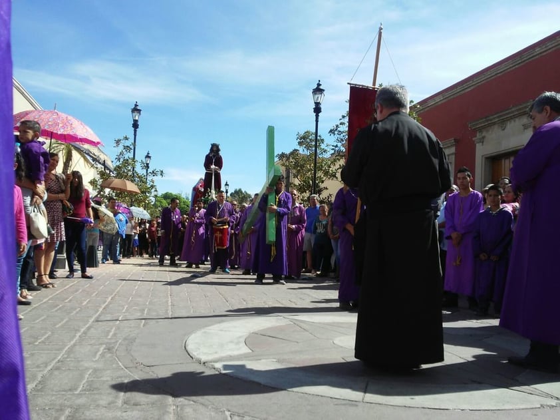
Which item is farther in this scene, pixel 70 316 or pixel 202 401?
pixel 70 316

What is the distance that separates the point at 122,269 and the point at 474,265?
874 cm

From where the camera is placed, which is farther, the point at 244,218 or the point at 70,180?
the point at 244,218

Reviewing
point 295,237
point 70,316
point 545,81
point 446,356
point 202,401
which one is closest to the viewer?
point 202,401

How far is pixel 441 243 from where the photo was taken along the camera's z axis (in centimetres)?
850

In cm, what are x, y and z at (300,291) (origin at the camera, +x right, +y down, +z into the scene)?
(35, 136, 900)

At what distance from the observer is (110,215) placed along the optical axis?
1294 centimetres

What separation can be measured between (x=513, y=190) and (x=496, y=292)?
3018 millimetres

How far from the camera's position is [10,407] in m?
1.04

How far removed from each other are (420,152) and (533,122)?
1.26 meters

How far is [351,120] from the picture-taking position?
5.68 m

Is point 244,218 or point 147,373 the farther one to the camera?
point 244,218

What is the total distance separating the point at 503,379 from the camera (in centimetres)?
334

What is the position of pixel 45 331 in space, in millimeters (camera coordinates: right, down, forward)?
(-1942, 1008, 4457)

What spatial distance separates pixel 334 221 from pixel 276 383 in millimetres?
4154

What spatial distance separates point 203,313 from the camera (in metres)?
5.83

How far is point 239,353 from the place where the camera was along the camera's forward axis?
3863 mm

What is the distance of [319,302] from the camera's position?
24.1 feet

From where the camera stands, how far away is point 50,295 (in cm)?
690

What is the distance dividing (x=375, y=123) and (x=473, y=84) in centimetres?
1959

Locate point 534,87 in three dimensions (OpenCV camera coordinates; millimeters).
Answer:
(8362, -4023, 17688)

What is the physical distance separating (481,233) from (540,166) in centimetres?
344

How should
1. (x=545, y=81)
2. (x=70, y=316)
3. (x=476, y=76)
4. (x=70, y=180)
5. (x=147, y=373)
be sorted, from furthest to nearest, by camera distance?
(x=476, y=76)
(x=545, y=81)
(x=70, y=180)
(x=70, y=316)
(x=147, y=373)
